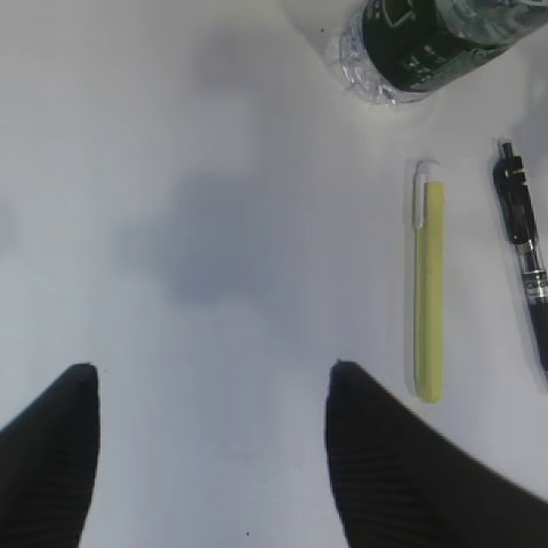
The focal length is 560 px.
Query: If this photo were rotated a quarter turn anticlockwise, which part would the bottle at (402, 48) end up in, top or bottom? Return JSON.
Result: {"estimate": "top"}
Query: In the picture, is moving to the bottle at (402, 48) from the centre a move away from or towards the right edge? Return JSON.
Result: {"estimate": "towards"}
